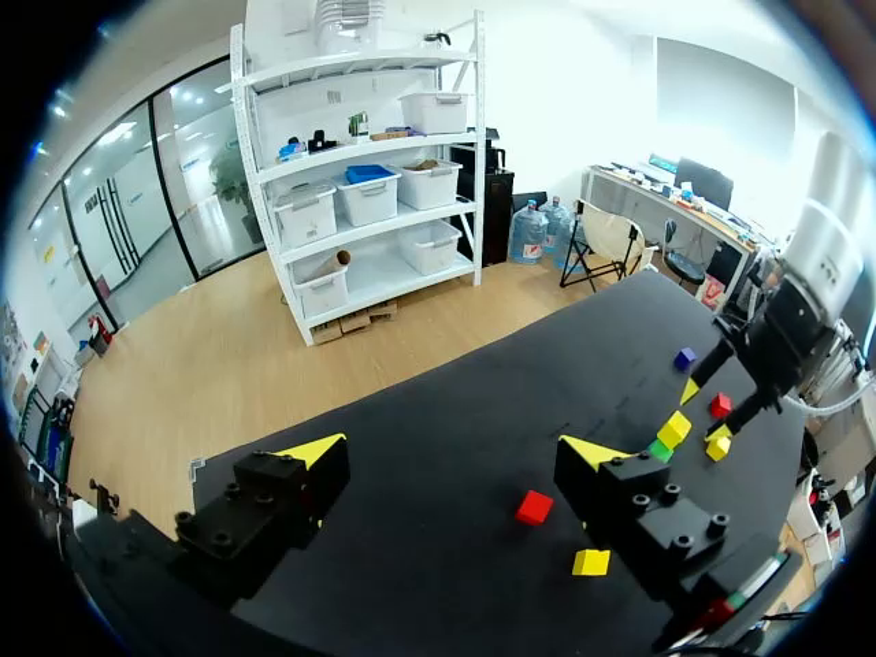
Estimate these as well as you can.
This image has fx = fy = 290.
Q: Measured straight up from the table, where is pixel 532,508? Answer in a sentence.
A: It's 0.030 m up.
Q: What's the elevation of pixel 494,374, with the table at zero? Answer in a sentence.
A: It's 0.000 m up.
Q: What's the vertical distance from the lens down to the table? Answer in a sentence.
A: The camera is at 0.343 m.
